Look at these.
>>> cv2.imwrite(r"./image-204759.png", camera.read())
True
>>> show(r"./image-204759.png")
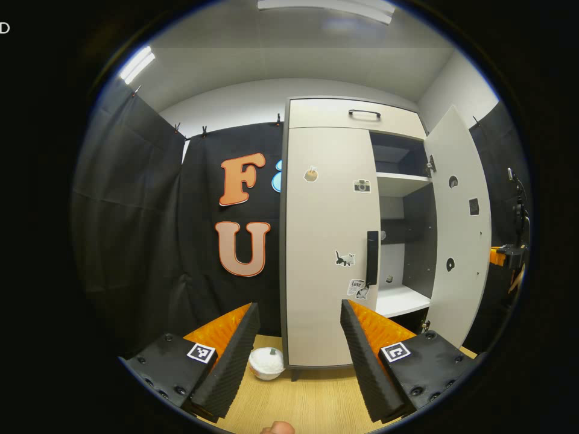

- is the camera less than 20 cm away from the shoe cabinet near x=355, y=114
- No
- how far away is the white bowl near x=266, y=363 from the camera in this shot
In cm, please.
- Close to 44.4 cm.
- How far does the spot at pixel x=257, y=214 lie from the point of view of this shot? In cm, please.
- Maybe 103.3 cm.
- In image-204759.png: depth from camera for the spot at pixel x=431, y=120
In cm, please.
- About 151.6 cm from the camera.
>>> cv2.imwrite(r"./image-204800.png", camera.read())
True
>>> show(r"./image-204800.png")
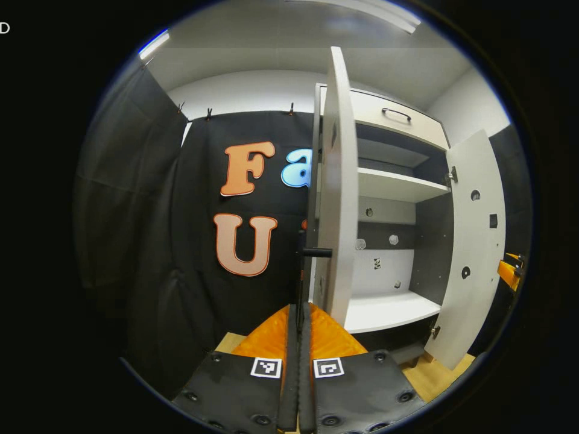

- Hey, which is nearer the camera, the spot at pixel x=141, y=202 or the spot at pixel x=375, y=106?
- Closer: the spot at pixel x=375, y=106
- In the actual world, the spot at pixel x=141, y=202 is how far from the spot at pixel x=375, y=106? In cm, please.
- 116.1 cm
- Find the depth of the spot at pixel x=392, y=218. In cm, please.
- Close to 69.0 cm.
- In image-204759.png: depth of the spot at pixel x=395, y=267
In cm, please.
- I'd estimate 69.3 cm.
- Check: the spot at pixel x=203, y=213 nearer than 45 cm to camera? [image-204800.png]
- No
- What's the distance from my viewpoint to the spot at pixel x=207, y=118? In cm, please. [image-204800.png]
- 109.4 cm, roughly.
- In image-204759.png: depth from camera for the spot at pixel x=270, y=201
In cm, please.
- 102.1 cm from the camera.
